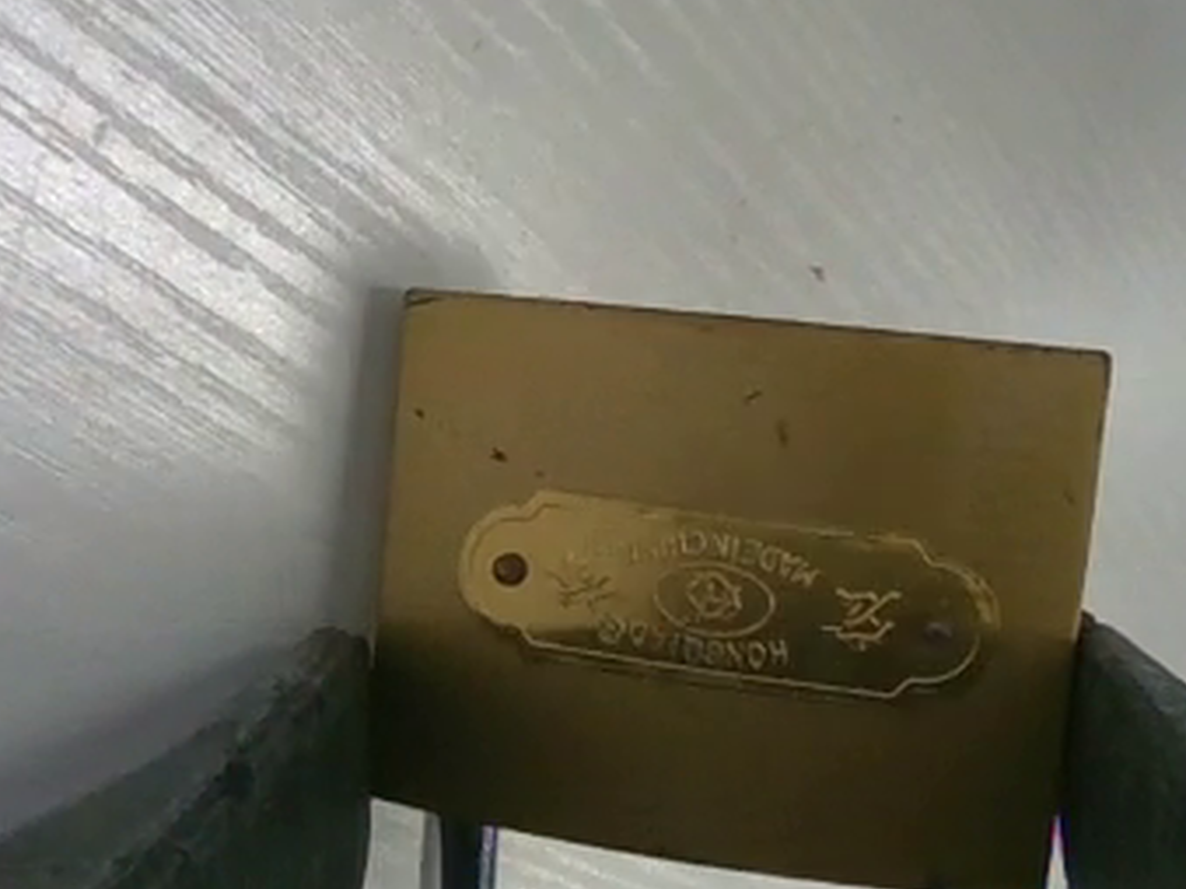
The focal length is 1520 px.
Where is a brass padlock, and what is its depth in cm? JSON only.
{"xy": [739, 523], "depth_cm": 13.7}
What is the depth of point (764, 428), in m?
0.14
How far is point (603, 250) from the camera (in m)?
0.17
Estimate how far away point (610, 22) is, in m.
0.16
